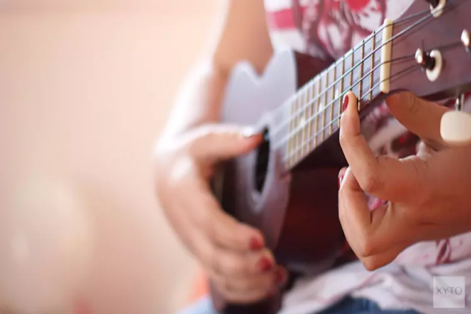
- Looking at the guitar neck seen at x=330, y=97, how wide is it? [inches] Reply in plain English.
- A grasp on the guitar neck seen at x=330, y=97 requires a jaw opening of about 1.3 inches.
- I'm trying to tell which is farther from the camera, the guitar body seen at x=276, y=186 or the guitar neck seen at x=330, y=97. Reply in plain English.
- For the guitar body seen at x=276, y=186 versus the guitar neck seen at x=330, y=97, the deeper object is the guitar body.
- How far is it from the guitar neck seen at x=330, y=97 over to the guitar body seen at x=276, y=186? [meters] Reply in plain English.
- The distance from the guitar neck seen at x=330, y=97 to the guitar body seen at x=276, y=186 is 0.103 meters.
